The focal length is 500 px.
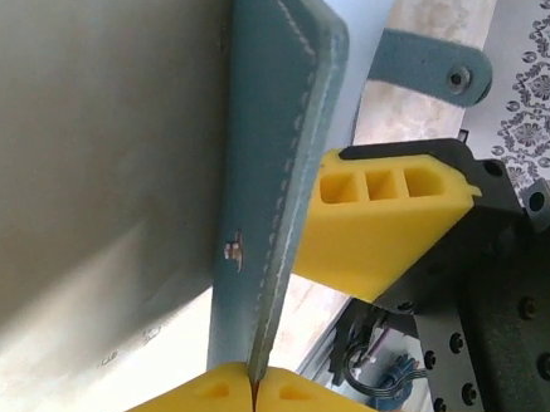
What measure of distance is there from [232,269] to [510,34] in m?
0.59

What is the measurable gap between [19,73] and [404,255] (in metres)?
0.12

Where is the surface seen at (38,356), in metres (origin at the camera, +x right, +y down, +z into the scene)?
(-0.049, 0.031, 0.099)

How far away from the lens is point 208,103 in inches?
4.92

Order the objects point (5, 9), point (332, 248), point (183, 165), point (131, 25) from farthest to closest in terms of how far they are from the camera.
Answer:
1. point (332, 248)
2. point (183, 165)
3. point (131, 25)
4. point (5, 9)

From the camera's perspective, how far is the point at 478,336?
155mm

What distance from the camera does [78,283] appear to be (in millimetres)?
103

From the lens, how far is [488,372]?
0.484 ft

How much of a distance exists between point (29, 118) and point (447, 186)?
0.10 m

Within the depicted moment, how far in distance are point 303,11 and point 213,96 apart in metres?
0.06

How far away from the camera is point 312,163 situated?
0.219ft

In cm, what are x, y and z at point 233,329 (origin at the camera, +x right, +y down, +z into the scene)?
(-0.9, 2.7, 10.7)

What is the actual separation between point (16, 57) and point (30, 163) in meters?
0.02

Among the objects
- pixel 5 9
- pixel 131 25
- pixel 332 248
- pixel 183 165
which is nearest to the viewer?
pixel 5 9

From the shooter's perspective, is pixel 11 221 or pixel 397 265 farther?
pixel 397 265

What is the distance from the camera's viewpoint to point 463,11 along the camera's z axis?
14.83 inches

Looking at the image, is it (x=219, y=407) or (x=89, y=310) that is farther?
(x=89, y=310)

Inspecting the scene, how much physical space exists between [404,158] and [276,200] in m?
0.08

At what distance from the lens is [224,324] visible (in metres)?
0.12

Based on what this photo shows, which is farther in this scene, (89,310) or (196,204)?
(196,204)

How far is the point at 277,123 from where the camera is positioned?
0.08 meters

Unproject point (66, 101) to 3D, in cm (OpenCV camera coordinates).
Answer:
(-3.7, -1.9, 8.6)

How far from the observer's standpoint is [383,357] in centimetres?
55.0
